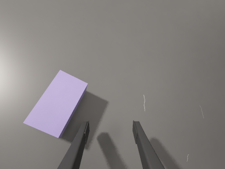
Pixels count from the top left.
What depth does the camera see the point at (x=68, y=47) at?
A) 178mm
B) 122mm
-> A)
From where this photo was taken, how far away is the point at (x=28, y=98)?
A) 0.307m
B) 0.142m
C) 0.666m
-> B)
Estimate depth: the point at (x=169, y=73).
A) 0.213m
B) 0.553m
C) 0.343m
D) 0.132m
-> A)
